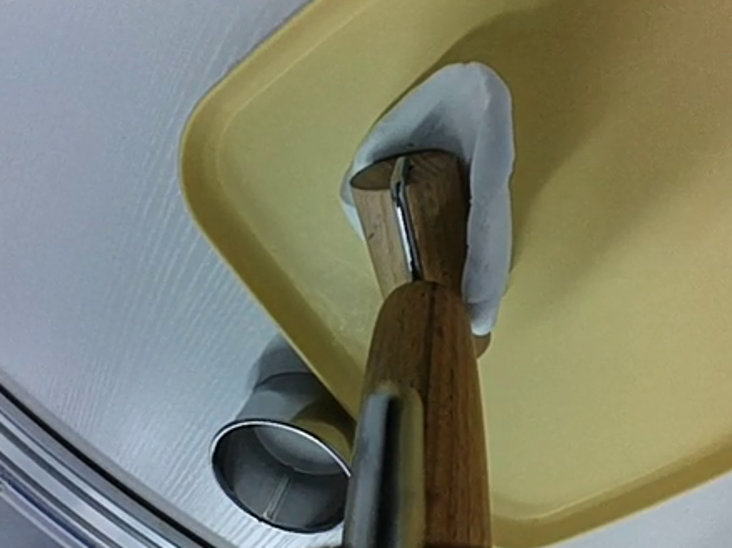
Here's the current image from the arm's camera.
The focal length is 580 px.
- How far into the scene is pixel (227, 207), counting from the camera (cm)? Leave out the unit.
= 19.4
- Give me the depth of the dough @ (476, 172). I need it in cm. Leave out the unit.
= 15.2
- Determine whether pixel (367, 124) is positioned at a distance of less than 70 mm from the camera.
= no
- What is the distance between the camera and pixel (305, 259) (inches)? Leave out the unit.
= 7.7
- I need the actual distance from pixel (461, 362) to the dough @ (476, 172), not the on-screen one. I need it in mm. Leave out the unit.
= 68
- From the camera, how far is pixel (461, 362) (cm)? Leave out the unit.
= 10.1
